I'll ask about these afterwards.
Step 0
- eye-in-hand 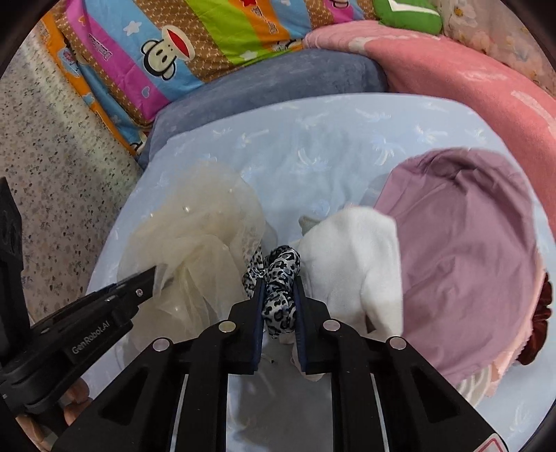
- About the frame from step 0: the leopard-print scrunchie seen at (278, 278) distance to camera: 10.7 cm
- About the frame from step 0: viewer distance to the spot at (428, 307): 8.2 cm
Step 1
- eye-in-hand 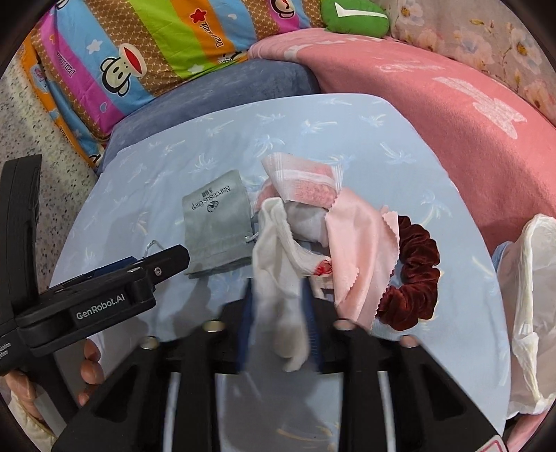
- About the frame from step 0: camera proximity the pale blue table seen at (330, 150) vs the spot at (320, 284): The spot at (320, 284)
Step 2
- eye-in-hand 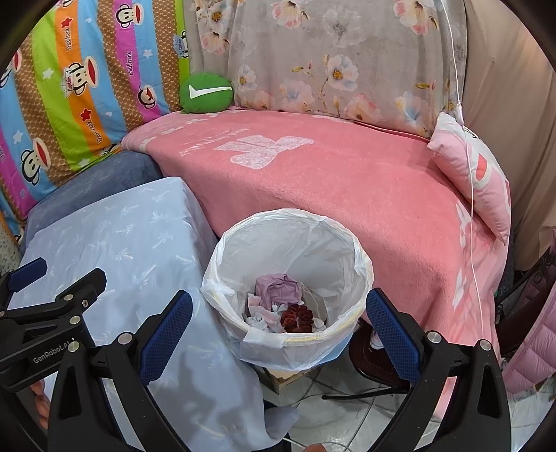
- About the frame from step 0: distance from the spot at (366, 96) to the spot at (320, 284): 32.7 cm
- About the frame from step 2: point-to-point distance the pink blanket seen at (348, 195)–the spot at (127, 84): 121.5 cm
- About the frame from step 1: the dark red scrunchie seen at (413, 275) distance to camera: 12.7 cm
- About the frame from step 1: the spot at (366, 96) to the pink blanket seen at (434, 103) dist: 13.2 cm
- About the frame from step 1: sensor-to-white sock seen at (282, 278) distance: 12.6 cm
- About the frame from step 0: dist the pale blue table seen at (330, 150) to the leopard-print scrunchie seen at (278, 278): 18.2 cm
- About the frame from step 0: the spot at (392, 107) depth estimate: 25.0 cm
